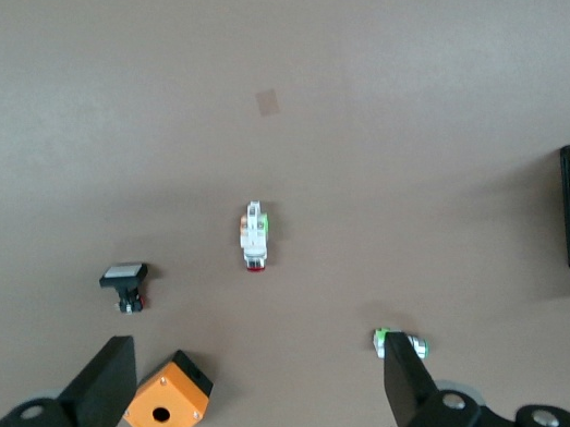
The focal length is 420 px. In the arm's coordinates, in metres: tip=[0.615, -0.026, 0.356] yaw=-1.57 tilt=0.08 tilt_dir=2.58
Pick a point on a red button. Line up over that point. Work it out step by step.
Red button: pixel (255, 269)
Where the gripper would land: (293, 187)
Offset right in the image ≈ -0.048 m
Offset up in the image ≈ -0.096 m
Image right, in the arm's axes = (cos(yaw), sin(yaw)) = (cos(-1.57), sin(-1.57)) = (0.001, -1.000)
Image up, in the arm's axes = (-sin(yaw), cos(yaw)) = (1.000, 0.001)
Move = offset right · image right + offset up · image up = -0.048 · (0.001, -1.000) + (-0.096) · (1.000, 0.001) = (-0.096, 0.048) m
Target = tip + move = (0.615, -0.026) + (-0.096, 0.048) = (0.519, 0.022) m
Distance to move = √((-0.096)² + 0.048²) = 0.107 m
Lined up before the move (within 0.02 m)? 0.107 ≥ 0.02, so no
